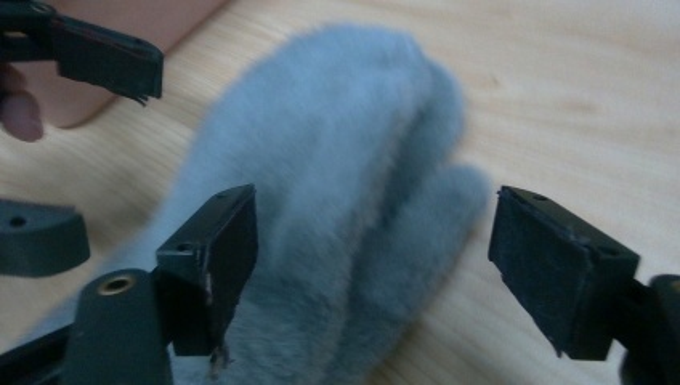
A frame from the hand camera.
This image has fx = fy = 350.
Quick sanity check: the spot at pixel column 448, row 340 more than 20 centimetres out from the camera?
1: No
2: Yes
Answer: 1
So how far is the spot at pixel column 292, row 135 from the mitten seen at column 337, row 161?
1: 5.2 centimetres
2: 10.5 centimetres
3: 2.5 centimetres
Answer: 3
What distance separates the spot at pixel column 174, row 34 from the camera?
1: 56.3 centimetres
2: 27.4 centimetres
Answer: 2
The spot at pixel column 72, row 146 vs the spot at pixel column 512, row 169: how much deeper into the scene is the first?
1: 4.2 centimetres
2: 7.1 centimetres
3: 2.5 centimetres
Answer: 2
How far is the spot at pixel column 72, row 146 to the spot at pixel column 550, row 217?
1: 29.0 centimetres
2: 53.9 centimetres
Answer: 1
